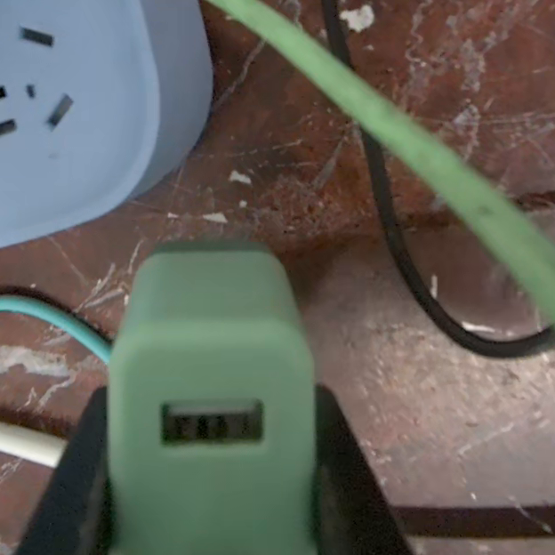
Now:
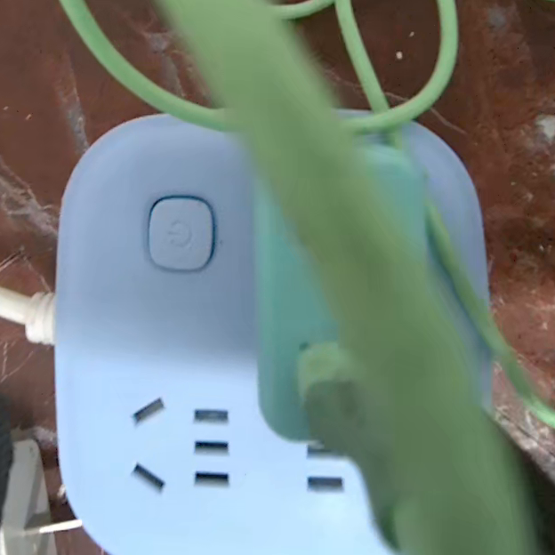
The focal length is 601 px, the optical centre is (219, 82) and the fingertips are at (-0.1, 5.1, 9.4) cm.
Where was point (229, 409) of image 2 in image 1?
out of view
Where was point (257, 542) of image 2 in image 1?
out of view
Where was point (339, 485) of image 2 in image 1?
[11, 123]
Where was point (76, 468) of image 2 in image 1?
out of view
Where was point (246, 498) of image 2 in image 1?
out of view
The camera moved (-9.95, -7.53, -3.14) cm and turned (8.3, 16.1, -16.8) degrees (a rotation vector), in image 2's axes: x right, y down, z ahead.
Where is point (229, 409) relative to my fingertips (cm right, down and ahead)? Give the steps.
Match in image 1: out of view, so can't triangulate
Estimated depth ≈ 13.4 cm
Right of the camera ≈ 0.2 cm
Down from the camera ≈ 6.8 cm
From the fingertips = (right, down, depth) - fingertips = (0.2, 6.8, 13.4) - (-0.1, 5.1, 9.4) = (0.3, 1.7, 4.0) cm
Between the fingers? no
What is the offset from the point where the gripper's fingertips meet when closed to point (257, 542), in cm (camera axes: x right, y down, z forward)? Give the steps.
Match in image 1: out of view, so can't triangulate
Estimated depth ≈ 13.3 cm
Right of the camera ≈ 0.8 cm
Down from the camera ≈ 9.6 cm
From the fingertips = (right, down, depth) - fingertips = (0.8, 9.6, 13.3) - (-0.1, 5.1, 9.4) = (0.9, 4.5, 3.9) cm
Between the fingers? no
